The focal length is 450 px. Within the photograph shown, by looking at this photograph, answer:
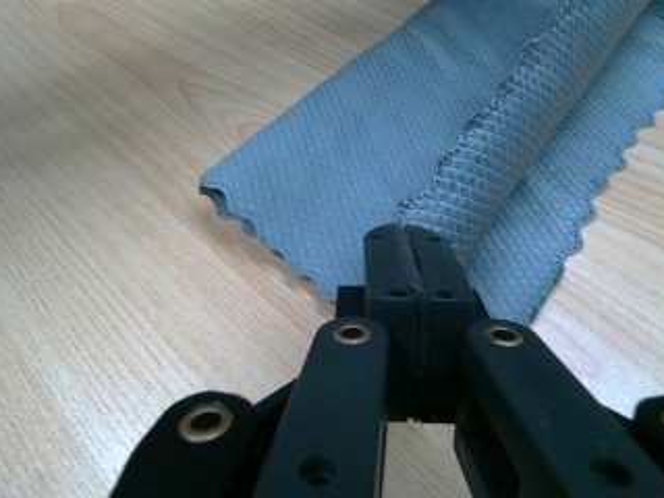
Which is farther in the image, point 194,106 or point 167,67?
point 167,67

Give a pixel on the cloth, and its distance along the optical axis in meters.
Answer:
(372, 156), 0.168 meters

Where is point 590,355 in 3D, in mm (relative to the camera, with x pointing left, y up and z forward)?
(-69, -29, 116)

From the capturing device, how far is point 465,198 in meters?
0.119

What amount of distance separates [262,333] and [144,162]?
0.308 ft

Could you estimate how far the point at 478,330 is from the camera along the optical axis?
0.072 m

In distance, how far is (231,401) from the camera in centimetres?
6.3

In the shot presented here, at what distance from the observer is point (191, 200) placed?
169 millimetres

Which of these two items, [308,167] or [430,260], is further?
[308,167]

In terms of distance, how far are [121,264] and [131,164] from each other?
4.9 cm

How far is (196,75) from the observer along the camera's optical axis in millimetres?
215

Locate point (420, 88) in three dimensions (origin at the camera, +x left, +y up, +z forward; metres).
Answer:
(-0.037, 0.067, 0.185)

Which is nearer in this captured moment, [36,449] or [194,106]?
[36,449]

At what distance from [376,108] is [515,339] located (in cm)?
13.2

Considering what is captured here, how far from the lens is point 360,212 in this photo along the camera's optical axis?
0.154 metres

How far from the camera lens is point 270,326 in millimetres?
135

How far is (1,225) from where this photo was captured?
175mm

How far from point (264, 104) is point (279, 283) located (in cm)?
9.0
